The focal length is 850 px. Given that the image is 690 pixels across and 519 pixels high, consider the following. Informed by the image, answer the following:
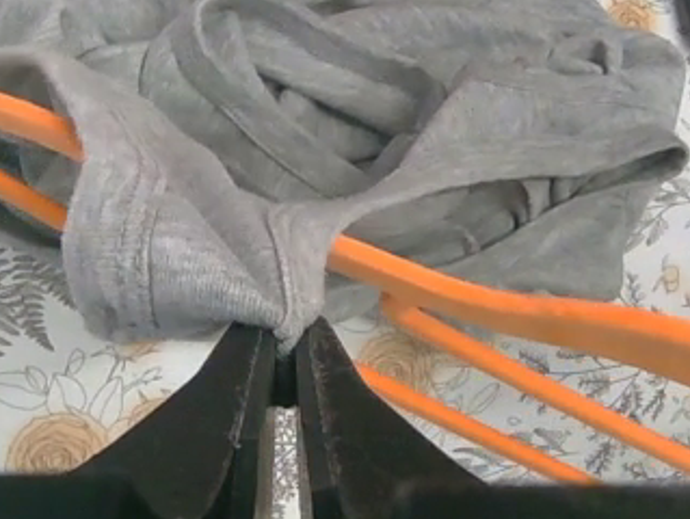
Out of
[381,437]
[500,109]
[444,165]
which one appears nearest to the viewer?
[381,437]

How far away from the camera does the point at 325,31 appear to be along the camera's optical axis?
0.307 meters

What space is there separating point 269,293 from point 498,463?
0.294 metres

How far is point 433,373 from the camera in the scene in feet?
1.290

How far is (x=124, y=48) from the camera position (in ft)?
0.932

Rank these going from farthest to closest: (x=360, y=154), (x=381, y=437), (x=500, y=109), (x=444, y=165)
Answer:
(x=360, y=154) → (x=500, y=109) → (x=444, y=165) → (x=381, y=437)

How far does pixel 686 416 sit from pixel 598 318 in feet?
1.034

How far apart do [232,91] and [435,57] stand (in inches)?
3.59

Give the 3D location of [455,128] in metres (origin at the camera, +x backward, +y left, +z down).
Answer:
(-0.283, -0.036, -0.044)

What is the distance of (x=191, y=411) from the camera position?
9.6 centimetres

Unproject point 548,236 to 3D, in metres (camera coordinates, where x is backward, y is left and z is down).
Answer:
(-0.341, -0.080, -0.009)

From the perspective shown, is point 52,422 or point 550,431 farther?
point 550,431

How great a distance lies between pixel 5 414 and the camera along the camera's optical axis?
321 mm

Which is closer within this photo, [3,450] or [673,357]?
[673,357]

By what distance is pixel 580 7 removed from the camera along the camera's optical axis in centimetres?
40.1

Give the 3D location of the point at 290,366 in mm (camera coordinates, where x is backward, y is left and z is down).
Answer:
(-137, 9, 17)

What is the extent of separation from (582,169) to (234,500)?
263 millimetres

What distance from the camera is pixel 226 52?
0.291 m

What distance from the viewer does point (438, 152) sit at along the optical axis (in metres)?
0.275

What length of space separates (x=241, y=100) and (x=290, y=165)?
0.029m

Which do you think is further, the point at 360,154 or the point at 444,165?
the point at 360,154

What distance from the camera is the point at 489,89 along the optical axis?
301 mm
